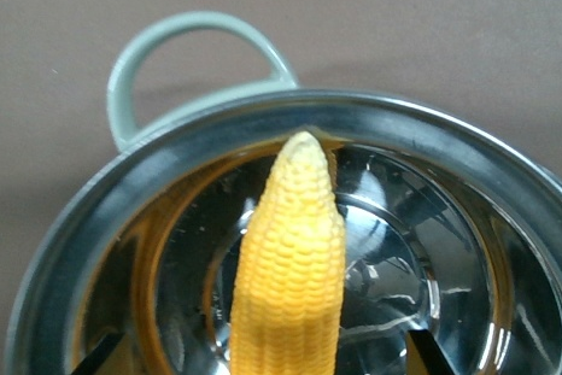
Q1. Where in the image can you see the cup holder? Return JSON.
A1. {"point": null}

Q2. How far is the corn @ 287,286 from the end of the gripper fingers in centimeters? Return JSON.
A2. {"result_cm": 1.9}

